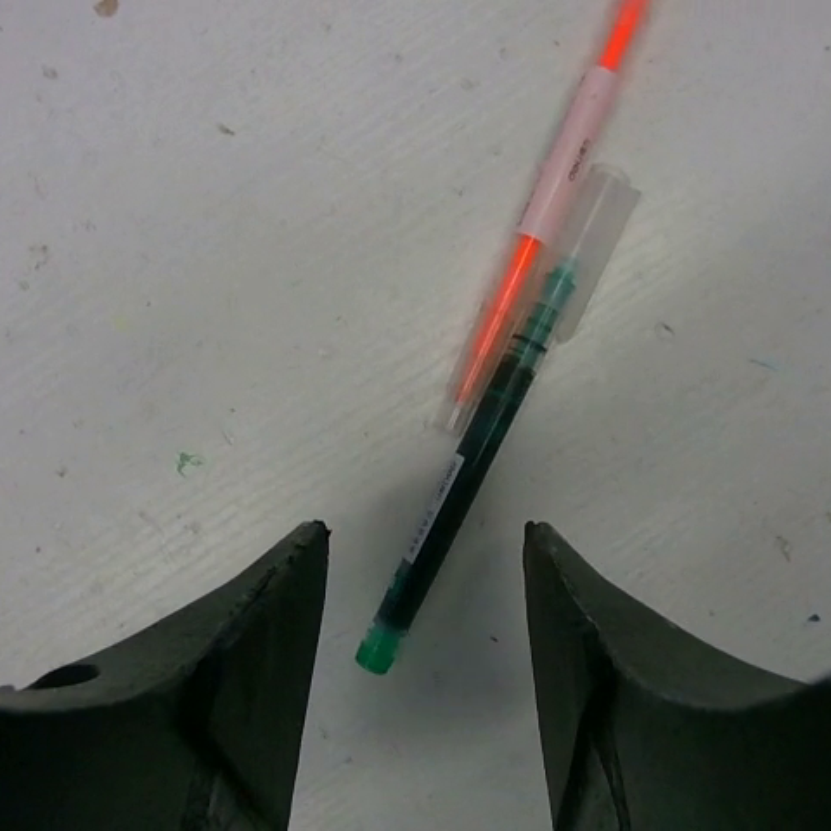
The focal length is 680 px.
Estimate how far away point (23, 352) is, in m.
0.177
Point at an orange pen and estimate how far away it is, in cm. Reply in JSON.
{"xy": [568, 160], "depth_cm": 17.3}
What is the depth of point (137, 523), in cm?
17.6
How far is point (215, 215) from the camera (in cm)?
17.8
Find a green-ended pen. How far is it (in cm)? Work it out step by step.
Location: (568, 276)
Edge pixels: (377, 672), (617, 171)
Size in pixels = √((617 - 377)² + (672 - 171)²) = 556 px
Actual size ≈ 14.2 cm
Distance from the camera = focal length × actual size / size in pixels = 680 × 14.2 / 556 = 17.4 cm
